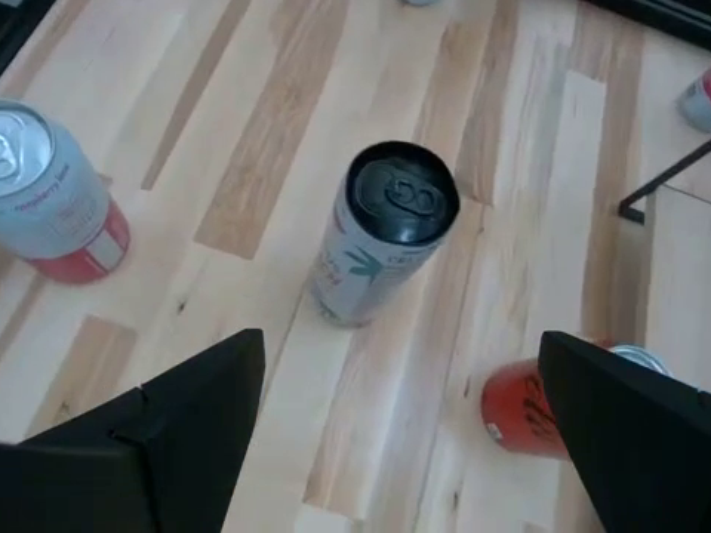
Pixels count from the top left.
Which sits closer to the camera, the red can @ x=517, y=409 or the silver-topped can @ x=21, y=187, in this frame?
For the red can @ x=517, y=409 versus the silver-topped can @ x=21, y=187, closer to the camera is the silver-topped can.

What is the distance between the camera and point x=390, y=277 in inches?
The camera's distance to point x=390, y=277 comes out to 9.7 inches.

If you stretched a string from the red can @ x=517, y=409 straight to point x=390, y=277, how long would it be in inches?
In the real scene, the red can @ x=517, y=409 and point x=390, y=277 are separated by 5.1 inches, point to point.

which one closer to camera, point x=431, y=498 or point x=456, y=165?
Between point x=431, y=498 and point x=456, y=165, the lens is nearest to point x=431, y=498.

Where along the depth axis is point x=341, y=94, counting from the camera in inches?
Along the camera's viewing axis, point x=341, y=94 is 16.6 inches out.

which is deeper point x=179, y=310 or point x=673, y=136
Checking point x=179, y=310 against point x=673, y=136, the farther from the camera turns out to be point x=673, y=136.

